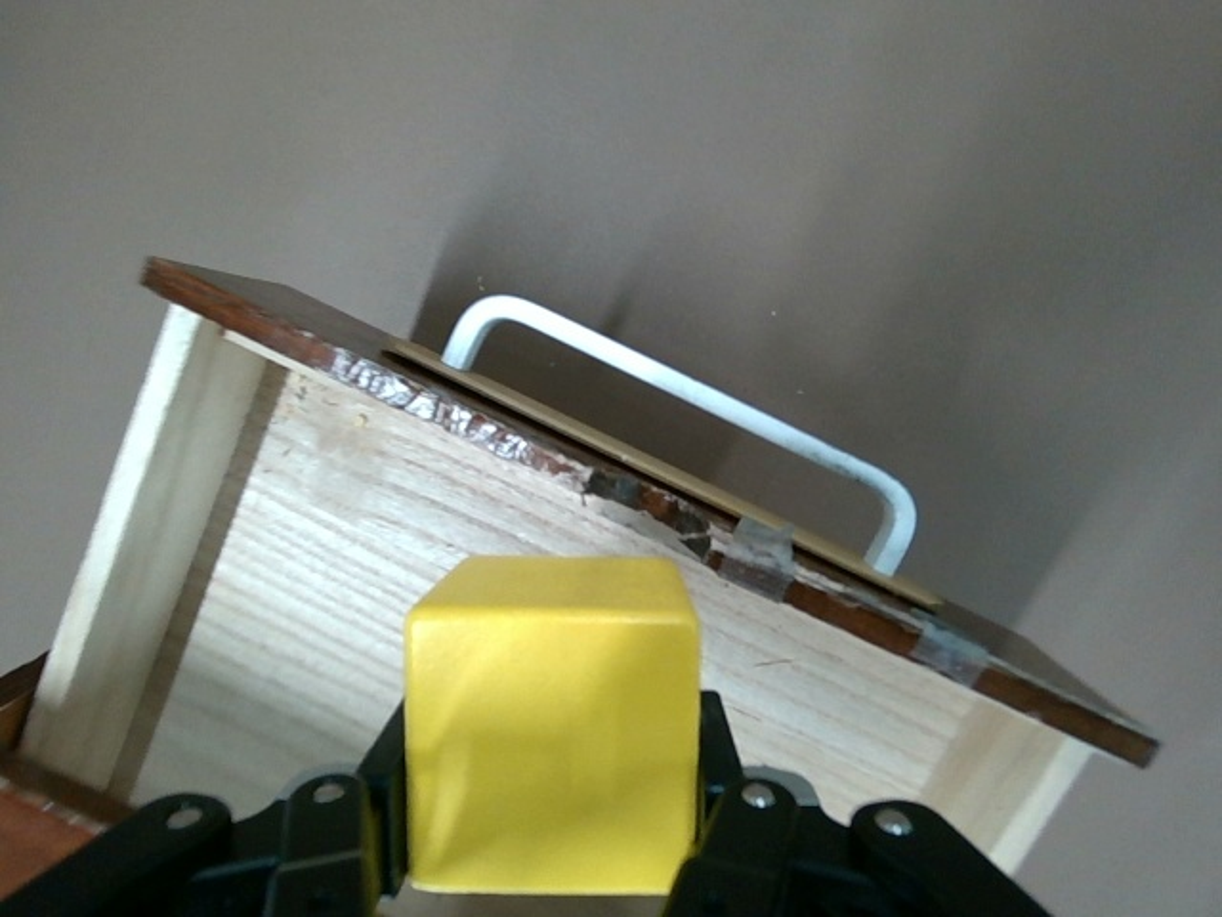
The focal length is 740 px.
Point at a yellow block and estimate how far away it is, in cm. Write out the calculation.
Location: (556, 723)
Endpoints: (405, 725), (699, 725)
Apparent size = 699 − 405 = 294 px
Real size ≈ 5.0 cm
Depth = focal length × real size ÷ apparent size = 740 × 5.0 ÷ 294 = 12.6 cm
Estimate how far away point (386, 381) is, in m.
0.210
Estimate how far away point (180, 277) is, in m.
0.213
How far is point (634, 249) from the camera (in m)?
0.378
